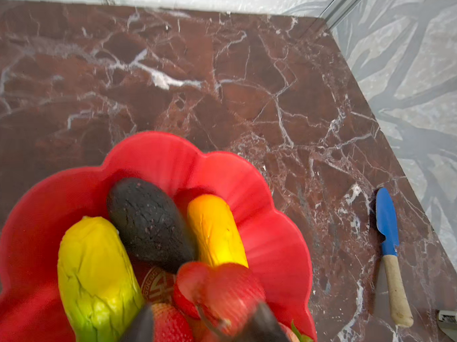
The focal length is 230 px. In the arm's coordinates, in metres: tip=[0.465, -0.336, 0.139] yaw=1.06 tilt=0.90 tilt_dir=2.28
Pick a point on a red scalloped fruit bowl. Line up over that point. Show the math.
Red scalloped fruit bowl: pixel (162, 145)
Spot straight below the gripper: (167, 306)
Gap right in the image ~ -0.006 m
Gap up in the image ~ 0.116 m
Image right, in the arm's axes = (cos(yaw), sin(yaw)) = (cos(1.06), sin(1.06)) = (0.489, 0.872)
Image up, in the arm's axes = (-sin(yaw), cos(yaw)) = (-0.872, 0.489)
Move = gap right * image right + gap up * image up = -0.006 * (0.489, 0.872) + 0.116 * (-0.872, 0.489) = (-0.104, 0.051) m
Target = tip + move = (0.465, -0.336) + (-0.104, 0.051) = (0.361, -0.285) m
Length of the move = sqrt((-0.104)**2 + 0.051**2) = 0.116 m
Lined up already (within 0.02 m)? 0.116 >= 0.02, so no
